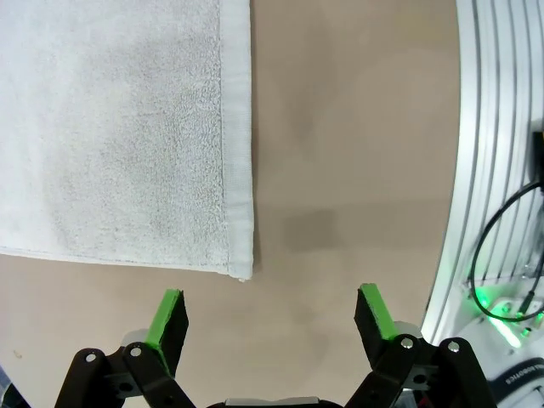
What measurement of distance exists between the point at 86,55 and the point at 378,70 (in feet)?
0.62

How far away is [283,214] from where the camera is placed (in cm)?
19.5

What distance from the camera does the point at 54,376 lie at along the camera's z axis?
0.30m

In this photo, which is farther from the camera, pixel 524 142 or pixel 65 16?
pixel 524 142

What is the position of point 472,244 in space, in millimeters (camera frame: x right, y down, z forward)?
(265, 46, 345)

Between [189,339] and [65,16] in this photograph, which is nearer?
[65,16]

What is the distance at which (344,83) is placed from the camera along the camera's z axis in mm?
164

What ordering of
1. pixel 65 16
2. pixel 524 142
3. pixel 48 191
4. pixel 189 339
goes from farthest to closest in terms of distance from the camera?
pixel 524 142 → pixel 189 339 → pixel 48 191 → pixel 65 16

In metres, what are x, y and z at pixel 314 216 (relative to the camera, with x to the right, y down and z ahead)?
(0.027, 0.005, 0.194)

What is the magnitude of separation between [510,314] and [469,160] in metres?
0.24

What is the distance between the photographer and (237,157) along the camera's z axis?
0.602 feet

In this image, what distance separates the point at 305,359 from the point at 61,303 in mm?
235

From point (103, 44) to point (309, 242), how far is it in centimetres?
19.1

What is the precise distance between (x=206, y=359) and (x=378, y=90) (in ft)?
0.82

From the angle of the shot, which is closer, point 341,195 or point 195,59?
point 195,59

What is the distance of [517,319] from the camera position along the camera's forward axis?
322mm

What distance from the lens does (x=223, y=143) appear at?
181 millimetres

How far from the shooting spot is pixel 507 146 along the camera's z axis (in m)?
0.30

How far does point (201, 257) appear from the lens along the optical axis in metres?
0.21

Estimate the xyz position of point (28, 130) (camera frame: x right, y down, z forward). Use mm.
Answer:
(-189, -61, 182)

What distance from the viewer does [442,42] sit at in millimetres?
149

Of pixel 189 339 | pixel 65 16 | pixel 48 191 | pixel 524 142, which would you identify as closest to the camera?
pixel 65 16

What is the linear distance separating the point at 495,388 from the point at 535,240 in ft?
0.73
